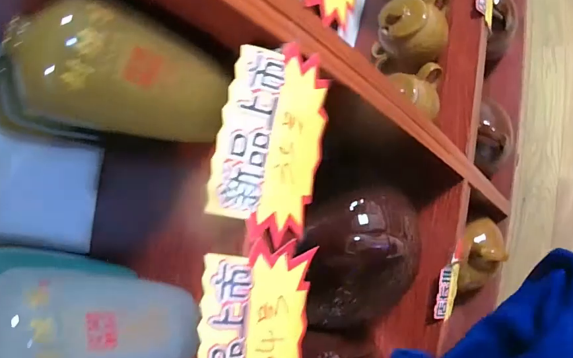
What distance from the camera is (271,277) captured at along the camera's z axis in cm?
30.6

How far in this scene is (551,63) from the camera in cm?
101.8

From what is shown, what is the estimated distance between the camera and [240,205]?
0.930 ft

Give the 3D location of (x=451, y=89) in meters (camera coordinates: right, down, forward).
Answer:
(0.305, -0.178, 0.718)

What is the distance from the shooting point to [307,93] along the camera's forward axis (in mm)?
328

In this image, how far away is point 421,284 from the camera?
697 mm

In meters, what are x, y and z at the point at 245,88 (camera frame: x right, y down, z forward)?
(-0.032, -0.064, 0.288)

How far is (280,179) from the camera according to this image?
12.25 inches

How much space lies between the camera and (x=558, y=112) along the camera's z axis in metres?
0.99

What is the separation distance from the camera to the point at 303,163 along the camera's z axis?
0.34 metres

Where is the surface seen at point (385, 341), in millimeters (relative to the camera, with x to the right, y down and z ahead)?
(175, 300, 694)

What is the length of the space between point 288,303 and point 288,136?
133mm

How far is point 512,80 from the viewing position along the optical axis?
1145 mm
